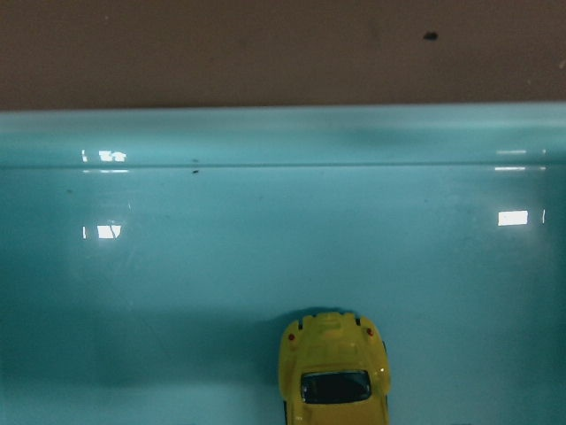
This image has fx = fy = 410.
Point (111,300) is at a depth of 7.5 in.
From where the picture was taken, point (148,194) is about 7.3 in away.
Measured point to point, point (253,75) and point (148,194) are 2.8 in apart.
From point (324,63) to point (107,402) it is 7.4 in.
